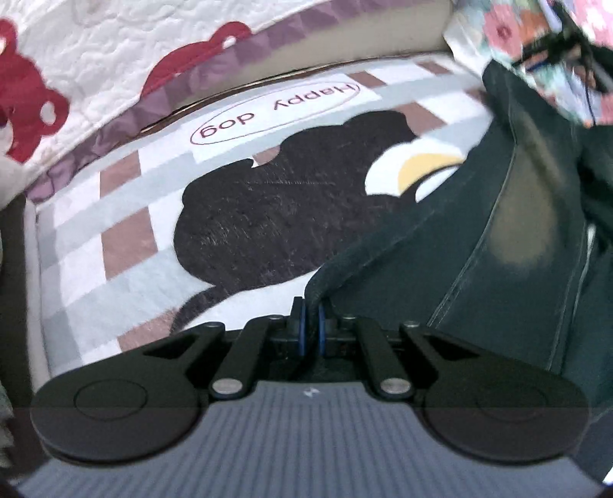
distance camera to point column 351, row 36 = 44cm
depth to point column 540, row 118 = 33cm
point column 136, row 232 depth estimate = 27cm
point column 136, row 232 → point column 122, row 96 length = 23cm
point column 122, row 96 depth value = 32cm
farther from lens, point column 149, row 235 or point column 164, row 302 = Point column 149, row 235
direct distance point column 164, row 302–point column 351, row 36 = 53cm
